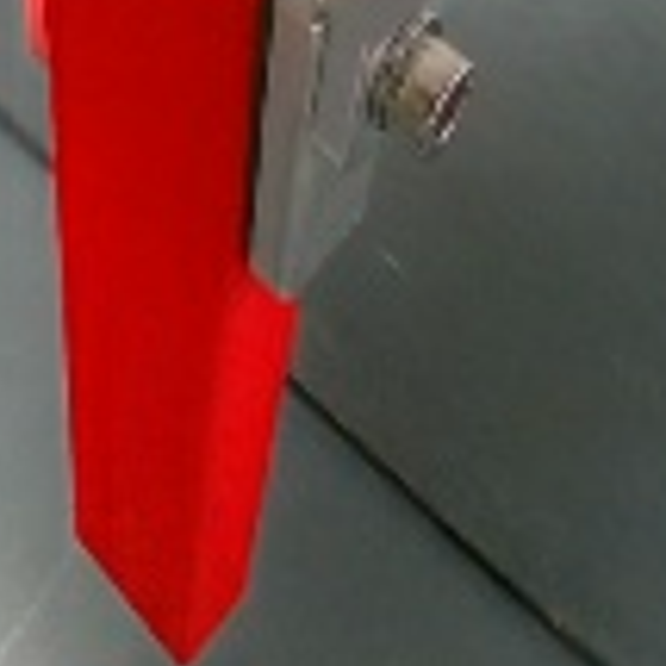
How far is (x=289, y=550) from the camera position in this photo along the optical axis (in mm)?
361

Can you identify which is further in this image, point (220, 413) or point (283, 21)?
point (220, 413)

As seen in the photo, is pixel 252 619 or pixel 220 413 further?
pixel 252 619

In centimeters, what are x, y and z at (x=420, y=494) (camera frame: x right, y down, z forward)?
(3.1, 4.5, 37.1)

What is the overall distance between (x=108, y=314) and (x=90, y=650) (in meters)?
0.18

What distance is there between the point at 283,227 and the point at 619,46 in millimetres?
241

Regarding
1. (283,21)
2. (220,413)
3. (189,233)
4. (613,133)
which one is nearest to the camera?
(283,21)

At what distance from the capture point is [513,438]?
36.0cm

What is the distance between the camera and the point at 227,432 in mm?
180

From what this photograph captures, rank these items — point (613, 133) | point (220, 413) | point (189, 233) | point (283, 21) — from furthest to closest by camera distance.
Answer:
point (613, 133)
point (220, 413)
point (189, 233)
point (283, 21)

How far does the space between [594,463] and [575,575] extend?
30mm

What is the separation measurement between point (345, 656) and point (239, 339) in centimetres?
20.5

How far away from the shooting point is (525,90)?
0.35 m

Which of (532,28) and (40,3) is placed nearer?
(40,3)

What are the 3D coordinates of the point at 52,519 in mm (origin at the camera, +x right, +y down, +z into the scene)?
(-103, 52, 347)

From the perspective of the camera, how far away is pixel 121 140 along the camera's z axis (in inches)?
5.70

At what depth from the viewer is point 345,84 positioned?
119mm

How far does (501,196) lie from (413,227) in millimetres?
31

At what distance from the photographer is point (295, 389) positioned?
392 millimetres

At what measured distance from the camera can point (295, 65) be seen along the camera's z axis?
116 millimetres

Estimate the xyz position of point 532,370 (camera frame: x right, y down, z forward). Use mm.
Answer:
(67, 10, 357)

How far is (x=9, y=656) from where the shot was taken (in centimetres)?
32.1

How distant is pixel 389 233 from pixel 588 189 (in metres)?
0.07
